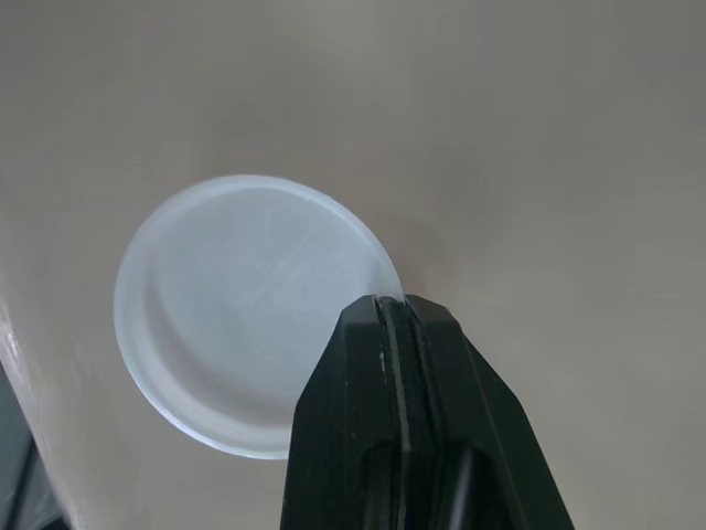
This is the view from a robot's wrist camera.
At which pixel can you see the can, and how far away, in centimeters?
not found

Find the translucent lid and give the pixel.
(237, 337)

